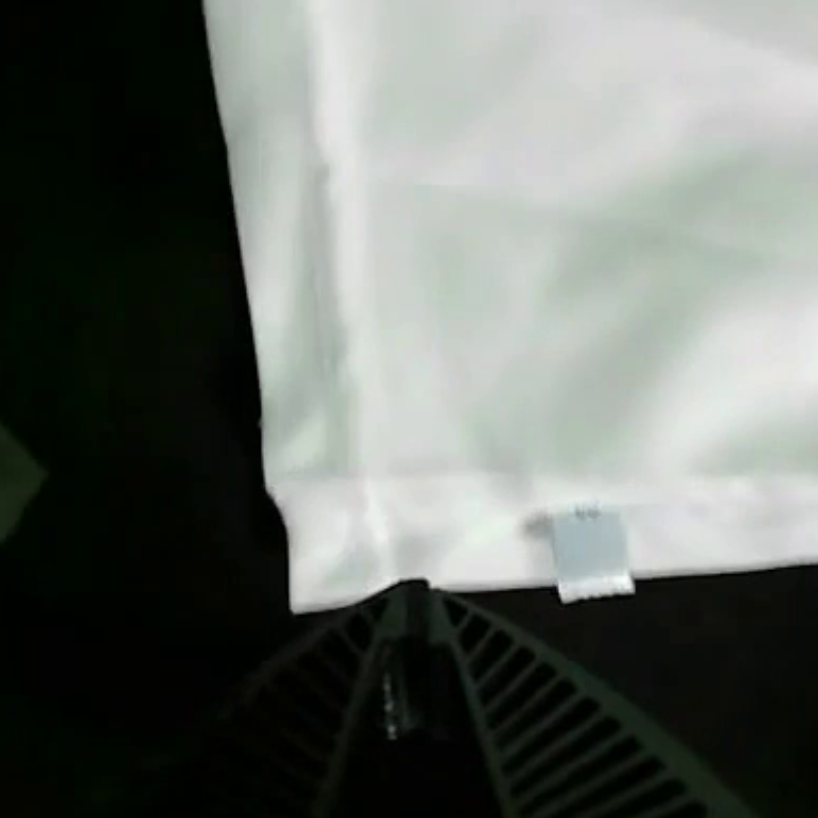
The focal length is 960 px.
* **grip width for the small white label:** 1.3 centimeters.
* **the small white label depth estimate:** 18.1 centimeters.
